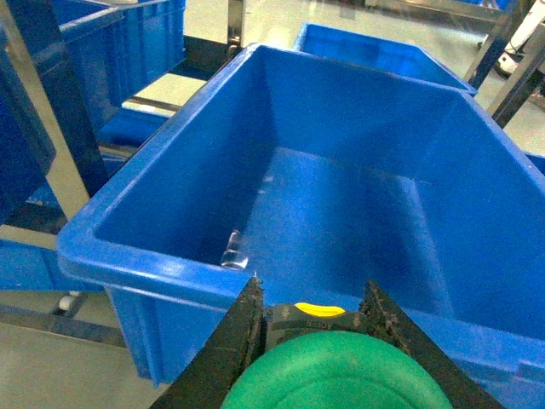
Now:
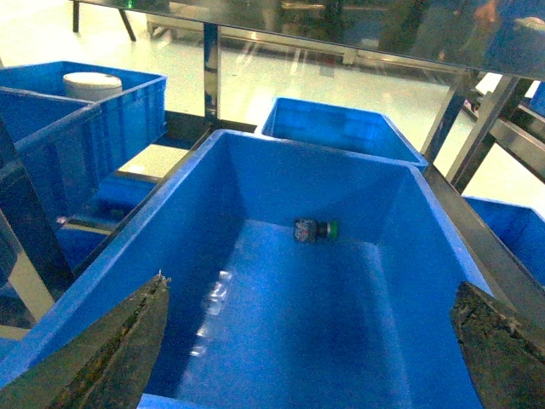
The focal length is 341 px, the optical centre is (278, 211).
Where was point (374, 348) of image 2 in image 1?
[414, 274]
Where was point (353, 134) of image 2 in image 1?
[386, 69]
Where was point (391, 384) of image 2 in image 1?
[433, 308]
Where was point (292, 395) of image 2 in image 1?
hidden
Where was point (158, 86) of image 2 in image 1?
[178, 4]
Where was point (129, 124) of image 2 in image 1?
[150, 43]
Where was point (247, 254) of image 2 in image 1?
[280, 179]
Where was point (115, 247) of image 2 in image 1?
[163, 135]
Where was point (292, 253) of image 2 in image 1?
[326, 181]
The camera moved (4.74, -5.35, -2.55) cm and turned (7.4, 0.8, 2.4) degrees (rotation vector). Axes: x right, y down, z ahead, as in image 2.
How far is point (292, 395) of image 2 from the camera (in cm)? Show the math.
Same point in image 1: hidden, so can't triangulate
Depth by eye: about 38.6 cm
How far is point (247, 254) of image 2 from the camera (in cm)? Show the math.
Same point in image 1: (280, 179)
Lens distortion: small
With the camera's turn undone = (280, 179) rotated by (-7.4, -0.8, -2.4) degrees = (275, 223)
Shift in y = 223 - 254 = -31 px
Pixels from centre = 223 - 211 = 12 px
Depth = (focal length * move down - pixels from centre * move ahead) / shift = (341 * (-5.35) - 12 * (-2.55)) / (-31) = (-1824.35 - (-30.6)) / (-31) = -1793.75 / (-31) = 57.9 cm
